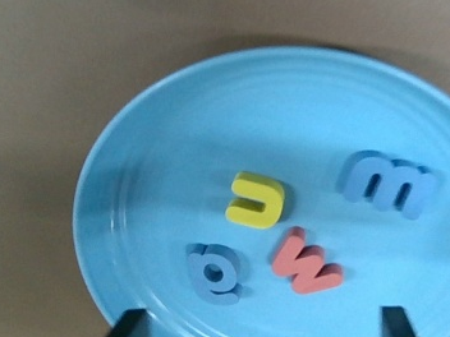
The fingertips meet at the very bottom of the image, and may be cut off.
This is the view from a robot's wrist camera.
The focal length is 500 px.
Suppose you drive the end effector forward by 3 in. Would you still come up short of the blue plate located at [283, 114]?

No.

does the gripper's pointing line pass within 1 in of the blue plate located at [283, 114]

No.

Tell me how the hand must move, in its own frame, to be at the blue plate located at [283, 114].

0.2 in to the right, then 2.6 in up, then 2.0 in forward.

